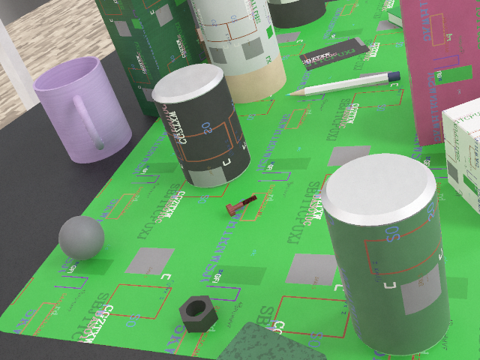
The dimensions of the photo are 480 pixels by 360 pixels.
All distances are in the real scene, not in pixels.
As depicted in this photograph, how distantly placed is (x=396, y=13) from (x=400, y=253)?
21.83 inches

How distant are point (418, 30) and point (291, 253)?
218 mm

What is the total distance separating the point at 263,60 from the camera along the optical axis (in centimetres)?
70.7

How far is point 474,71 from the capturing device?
506 mm

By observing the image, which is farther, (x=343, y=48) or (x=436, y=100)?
(x=343, y=48)

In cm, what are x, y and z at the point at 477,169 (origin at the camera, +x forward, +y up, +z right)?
(43.7, 0.8, 17.9)

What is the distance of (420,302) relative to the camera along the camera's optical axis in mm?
349

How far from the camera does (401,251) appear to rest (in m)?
0.323

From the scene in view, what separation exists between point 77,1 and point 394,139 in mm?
4960

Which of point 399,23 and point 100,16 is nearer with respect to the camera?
point 399,23

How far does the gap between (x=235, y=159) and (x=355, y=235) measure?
278 millimetres

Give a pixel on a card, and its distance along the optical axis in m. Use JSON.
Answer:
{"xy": [334, 53], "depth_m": 0.778}

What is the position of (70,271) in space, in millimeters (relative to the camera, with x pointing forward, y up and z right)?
(554, -87, -163)

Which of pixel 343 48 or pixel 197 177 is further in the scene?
pixel 343 48

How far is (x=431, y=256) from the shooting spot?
1.100 ft

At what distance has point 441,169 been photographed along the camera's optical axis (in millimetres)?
522

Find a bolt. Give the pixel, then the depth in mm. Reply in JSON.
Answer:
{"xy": [238, 205], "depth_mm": 550}

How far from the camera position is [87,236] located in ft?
1.760

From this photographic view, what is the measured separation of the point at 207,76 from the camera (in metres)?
0.558
